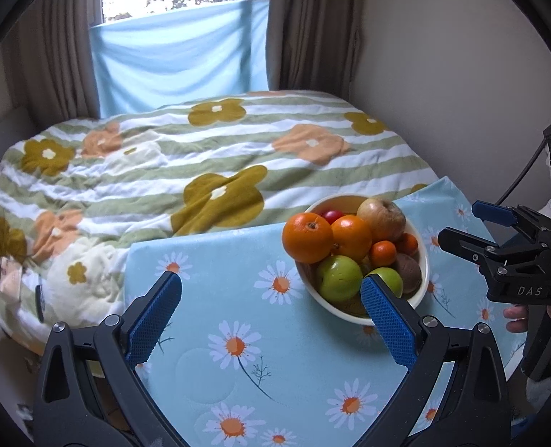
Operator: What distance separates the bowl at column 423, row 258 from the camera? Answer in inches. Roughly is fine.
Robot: Approximately 10 in.
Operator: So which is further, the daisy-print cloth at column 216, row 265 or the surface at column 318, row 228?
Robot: Looks like the daisy-print cloth at column 216, row 265.
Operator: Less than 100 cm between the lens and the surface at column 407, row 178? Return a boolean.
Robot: True
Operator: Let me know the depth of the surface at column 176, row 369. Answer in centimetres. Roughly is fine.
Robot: Its depth is about 19 cm.
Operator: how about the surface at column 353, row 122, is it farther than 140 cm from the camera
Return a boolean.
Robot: False
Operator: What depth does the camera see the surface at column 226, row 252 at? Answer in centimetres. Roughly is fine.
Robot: Approximately 29 cm.
